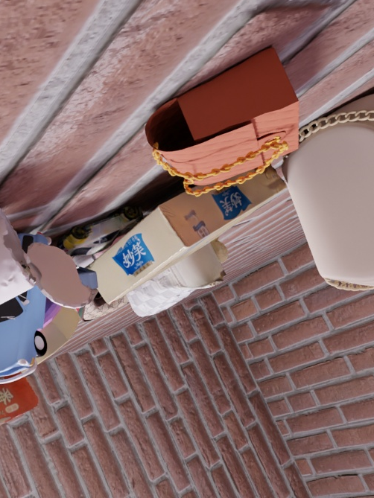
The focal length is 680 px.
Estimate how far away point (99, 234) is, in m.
0.75
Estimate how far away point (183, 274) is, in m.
0.96
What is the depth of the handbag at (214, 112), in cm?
56.5
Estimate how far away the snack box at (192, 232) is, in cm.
79.0
